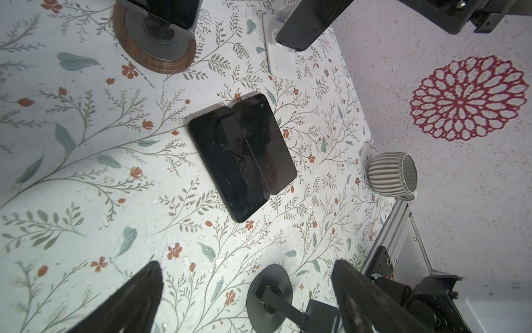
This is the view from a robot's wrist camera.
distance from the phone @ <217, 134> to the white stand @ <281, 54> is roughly 8.2 inches
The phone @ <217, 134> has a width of 2.7 inches.
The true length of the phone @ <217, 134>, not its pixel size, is 5.7 inches.
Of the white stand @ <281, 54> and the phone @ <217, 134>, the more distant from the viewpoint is the white stand.
